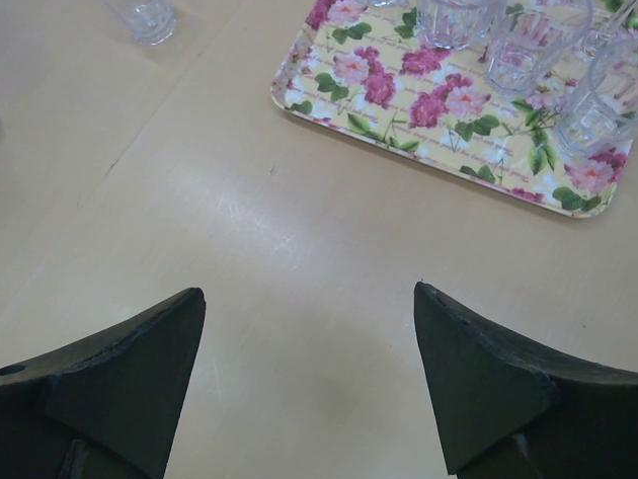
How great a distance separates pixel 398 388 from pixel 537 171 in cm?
20.8

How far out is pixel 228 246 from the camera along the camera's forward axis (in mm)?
347

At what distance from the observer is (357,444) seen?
29.5 cm

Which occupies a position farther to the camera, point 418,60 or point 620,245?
point 418,60

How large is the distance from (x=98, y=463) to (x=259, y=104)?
34.5 cm

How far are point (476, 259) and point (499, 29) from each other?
19.4cm

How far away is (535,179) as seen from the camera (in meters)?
0.324

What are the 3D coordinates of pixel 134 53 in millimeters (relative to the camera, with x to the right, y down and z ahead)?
(-191, -193, 413)

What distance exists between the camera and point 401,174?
13.49 inches

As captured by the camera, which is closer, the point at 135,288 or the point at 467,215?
the point at 467,215

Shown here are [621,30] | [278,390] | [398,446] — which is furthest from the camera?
[621,30]

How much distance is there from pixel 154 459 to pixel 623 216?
35.8cm

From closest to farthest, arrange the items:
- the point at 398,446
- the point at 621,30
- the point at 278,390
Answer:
the point at 398,446
the point at 278,390
the point at 621,30

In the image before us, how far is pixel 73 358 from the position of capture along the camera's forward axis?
8.2 cm

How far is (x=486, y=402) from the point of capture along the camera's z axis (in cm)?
8.4

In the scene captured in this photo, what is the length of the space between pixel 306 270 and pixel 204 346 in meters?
0.105

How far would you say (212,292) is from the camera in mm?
339

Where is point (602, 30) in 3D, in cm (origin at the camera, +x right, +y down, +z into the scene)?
(24.8, -18.3, 34.7)

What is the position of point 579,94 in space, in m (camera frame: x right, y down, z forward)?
(0.207, -0.115, 0.313)

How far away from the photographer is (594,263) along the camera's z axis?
0.304 metres

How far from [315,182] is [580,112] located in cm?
22.3

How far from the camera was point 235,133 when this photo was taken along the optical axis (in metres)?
0.374

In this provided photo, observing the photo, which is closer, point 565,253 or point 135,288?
point 565,253
